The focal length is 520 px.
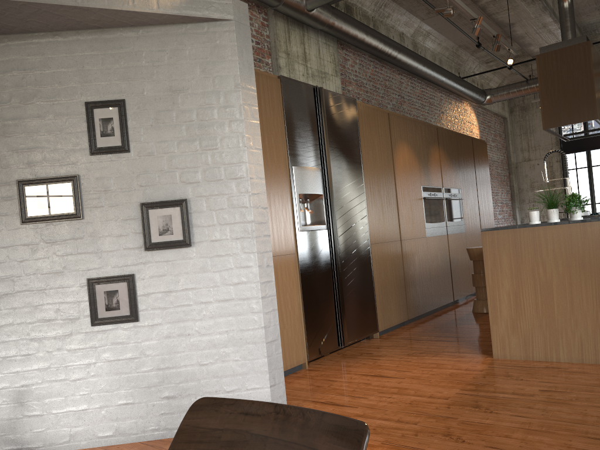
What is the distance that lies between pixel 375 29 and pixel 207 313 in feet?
22.8

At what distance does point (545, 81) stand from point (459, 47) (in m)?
4.96

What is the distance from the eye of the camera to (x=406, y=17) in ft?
31.2

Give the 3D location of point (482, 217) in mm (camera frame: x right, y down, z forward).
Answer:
(3595, -486, 10228)

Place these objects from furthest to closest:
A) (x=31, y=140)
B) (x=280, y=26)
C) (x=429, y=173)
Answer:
(x=429, y=173), (x=280, y=26), (x=31, y=140)

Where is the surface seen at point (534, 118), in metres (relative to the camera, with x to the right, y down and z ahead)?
(6.86, -3.62, 15.22)

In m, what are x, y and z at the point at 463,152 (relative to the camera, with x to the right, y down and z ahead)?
(3.02, -1.65, 9.62)

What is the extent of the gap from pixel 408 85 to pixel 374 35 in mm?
2339

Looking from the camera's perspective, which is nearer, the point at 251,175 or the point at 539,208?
the point at 251,175

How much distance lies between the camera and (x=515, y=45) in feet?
38.6

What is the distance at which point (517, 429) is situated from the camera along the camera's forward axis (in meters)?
3.26

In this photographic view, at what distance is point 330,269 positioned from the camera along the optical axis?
19.0ft

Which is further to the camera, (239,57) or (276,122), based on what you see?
(276,122)

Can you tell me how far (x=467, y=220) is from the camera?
31.3 feet

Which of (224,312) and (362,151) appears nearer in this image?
(224,312)

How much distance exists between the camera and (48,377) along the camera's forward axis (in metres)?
3.65

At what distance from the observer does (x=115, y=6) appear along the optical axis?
11.3ft

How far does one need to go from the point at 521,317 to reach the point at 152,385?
334 cm

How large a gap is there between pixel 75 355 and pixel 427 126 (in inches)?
256

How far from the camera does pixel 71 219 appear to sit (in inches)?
144

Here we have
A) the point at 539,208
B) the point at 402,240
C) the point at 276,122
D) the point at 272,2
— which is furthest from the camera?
the point at 539,208

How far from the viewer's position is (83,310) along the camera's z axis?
367 cm

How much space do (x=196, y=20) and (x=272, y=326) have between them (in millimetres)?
2280
